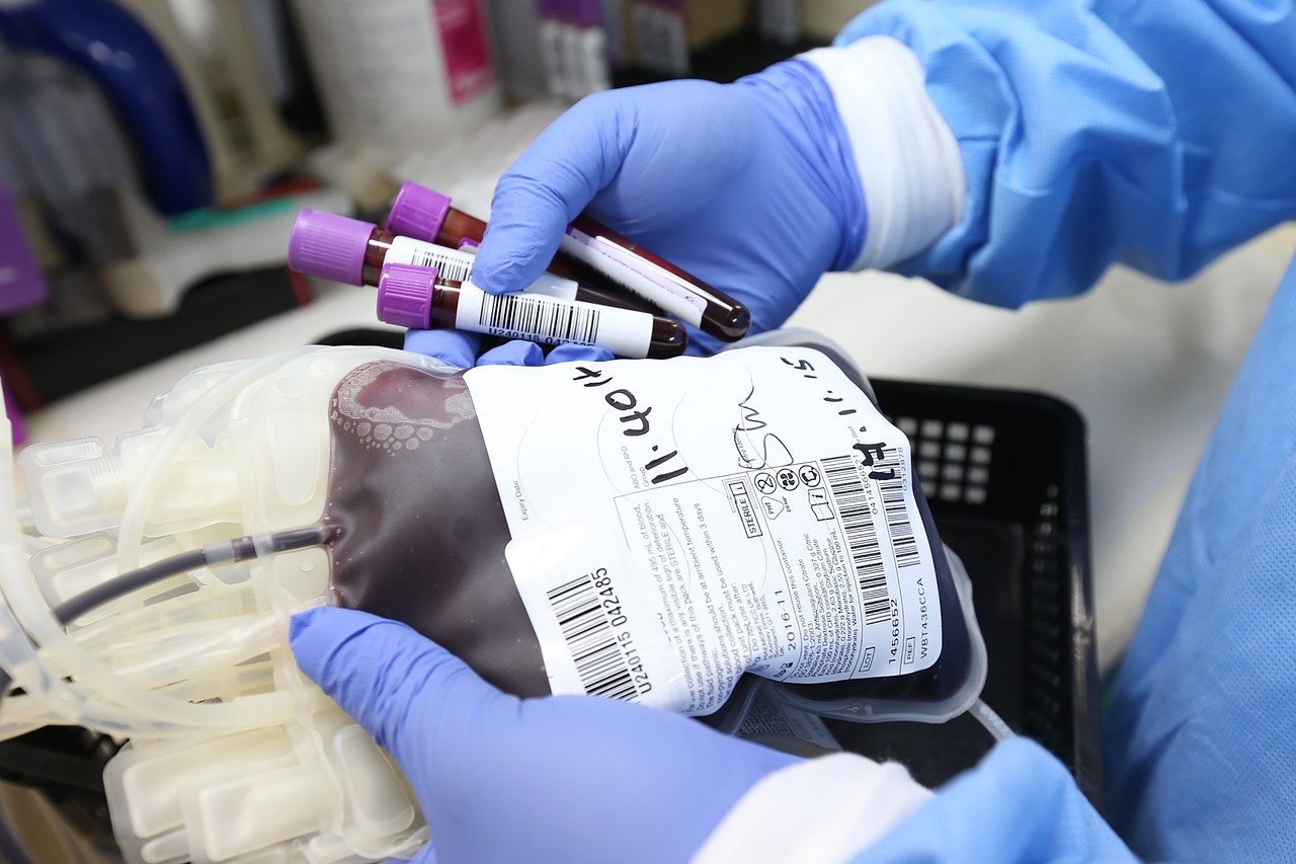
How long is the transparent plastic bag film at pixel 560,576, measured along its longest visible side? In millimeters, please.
164mm or so.
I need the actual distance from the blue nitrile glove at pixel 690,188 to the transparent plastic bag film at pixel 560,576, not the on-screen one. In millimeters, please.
It comes to 155mm.
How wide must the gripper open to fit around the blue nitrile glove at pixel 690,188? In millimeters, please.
I'd estimate 89mm.
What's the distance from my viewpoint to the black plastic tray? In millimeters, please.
It's roughly 483mm from the lens.
